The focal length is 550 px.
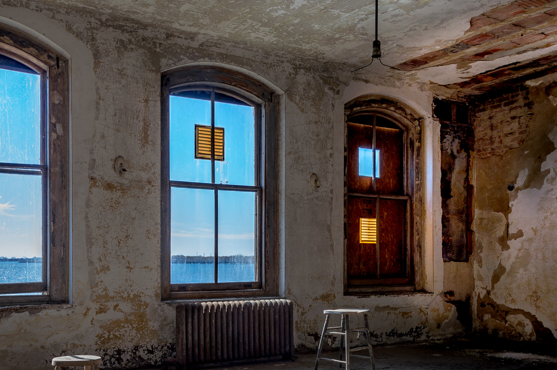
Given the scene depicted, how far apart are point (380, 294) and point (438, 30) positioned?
3.07 m

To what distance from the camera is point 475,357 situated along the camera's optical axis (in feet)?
19.8

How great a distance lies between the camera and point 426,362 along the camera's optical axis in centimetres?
563

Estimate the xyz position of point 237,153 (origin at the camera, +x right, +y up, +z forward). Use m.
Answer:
(-0.46, 0.34, 6.12)

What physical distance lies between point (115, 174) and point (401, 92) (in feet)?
13.0

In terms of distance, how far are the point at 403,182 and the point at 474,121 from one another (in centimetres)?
147

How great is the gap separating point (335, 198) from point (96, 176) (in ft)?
9.26

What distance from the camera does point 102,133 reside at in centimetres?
513

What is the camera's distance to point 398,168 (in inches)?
292

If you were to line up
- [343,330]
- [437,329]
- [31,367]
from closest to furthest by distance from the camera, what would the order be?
1. [31,367]
2. [343,330]
3. [437,329]

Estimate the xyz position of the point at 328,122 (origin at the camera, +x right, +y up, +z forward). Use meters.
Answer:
(0.60, 0.74, 6.60)

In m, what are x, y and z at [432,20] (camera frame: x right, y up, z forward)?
(1.47, 1.57, 5.42)

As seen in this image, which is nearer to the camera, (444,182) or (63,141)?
(63,141)

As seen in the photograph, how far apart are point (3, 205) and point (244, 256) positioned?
8.23ft

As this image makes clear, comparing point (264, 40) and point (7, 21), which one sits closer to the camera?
point (7, 21)

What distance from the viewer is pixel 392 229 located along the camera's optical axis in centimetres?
727

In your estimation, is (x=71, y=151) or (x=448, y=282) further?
(x=448, y=282)

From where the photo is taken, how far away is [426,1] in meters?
4.97

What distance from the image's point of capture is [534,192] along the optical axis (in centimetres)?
702

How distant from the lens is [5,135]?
15.9 feet

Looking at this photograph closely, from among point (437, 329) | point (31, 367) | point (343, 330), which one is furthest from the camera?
point (437, 329)

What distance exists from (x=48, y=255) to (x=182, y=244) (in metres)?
1.33

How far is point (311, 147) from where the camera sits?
6423 millimetres
